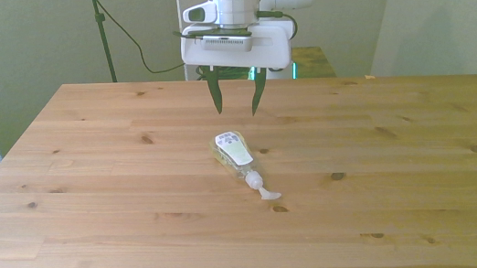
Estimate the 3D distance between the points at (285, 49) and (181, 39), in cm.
18.9
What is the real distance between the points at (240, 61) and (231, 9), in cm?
9.8
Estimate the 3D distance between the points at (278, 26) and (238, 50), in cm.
8.3
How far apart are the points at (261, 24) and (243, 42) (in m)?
0.045
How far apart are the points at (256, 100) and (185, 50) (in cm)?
15.9
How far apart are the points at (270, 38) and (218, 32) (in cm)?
9.1
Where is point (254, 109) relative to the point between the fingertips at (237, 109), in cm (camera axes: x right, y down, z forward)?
3.2, 0.0, -2.3
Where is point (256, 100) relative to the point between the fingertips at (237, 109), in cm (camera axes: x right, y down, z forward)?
3.4, -1.7, -3.1
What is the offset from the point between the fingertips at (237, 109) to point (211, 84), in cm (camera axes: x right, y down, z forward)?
-5.0, -4.7, -1.8
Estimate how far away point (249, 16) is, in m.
0.600
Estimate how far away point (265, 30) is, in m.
0.611
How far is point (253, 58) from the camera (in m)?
0.636
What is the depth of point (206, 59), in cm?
66.2
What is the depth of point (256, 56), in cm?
63.3
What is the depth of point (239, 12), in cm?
59.0
